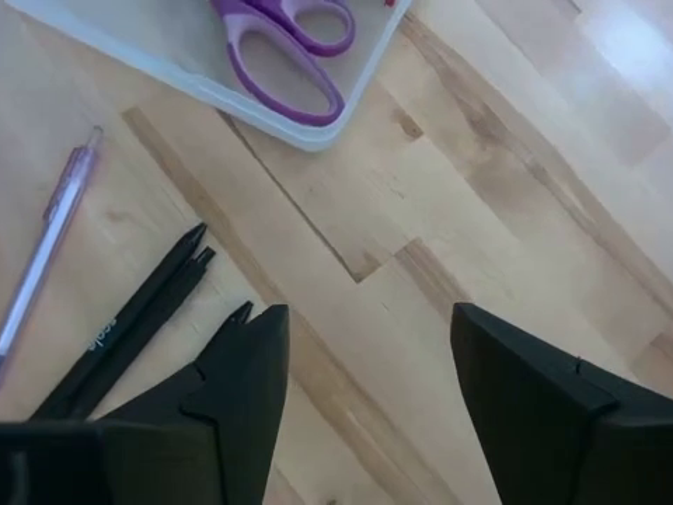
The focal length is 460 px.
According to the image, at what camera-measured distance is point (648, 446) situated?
0.05m

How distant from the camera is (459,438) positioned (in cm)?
23.0

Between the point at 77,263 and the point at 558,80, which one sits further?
the point at 558,80

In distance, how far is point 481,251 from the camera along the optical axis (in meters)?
0.25

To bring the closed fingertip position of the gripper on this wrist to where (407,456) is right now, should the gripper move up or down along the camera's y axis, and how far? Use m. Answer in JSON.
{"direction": "down", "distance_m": 0.083}

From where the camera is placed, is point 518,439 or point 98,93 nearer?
point 518,439

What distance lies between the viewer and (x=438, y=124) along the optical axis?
0.26 m

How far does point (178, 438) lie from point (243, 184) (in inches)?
8.10

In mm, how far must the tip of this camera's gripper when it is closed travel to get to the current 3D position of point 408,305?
134

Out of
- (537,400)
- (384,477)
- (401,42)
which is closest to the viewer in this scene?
(537,400)

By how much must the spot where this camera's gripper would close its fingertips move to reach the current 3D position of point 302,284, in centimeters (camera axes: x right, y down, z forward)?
(-2.9, -0.2, 12.7)

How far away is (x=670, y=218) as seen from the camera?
10.59 inches

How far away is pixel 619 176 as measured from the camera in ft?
0.89

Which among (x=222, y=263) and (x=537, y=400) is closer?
(x=537, y=400)

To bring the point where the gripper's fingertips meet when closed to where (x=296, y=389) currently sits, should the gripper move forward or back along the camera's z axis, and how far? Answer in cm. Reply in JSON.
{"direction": "forward", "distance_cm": 11.7}

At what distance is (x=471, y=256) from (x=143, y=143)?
18.6 cm

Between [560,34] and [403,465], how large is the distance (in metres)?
0.27

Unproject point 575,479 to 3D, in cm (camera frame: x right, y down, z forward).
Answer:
(3.3, 3.1, 6.2)

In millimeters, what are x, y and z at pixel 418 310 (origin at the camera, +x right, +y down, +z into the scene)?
(43, 31, 241)

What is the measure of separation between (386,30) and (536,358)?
0.24 meters

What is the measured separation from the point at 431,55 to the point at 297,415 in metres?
0.22

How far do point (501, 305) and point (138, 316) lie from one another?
0.612 feet

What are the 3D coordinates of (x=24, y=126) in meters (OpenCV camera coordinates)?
(-0.162, -0.065, 0.235)

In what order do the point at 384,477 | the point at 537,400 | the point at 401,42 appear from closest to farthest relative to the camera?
the point at 537,400 → the point at 384,477 → the point at 401,42

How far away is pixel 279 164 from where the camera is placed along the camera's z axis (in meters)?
0.25

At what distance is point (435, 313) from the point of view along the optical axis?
241 mm

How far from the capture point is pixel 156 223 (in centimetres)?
23.4
